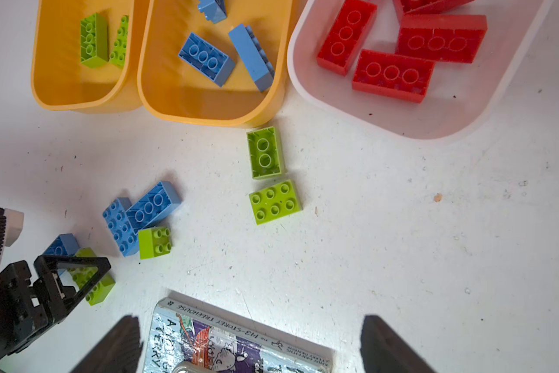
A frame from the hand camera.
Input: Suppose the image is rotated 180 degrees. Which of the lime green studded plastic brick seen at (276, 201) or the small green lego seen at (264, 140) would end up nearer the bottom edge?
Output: the small green lego
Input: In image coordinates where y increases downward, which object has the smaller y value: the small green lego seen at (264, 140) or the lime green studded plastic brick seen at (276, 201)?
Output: the small green lego
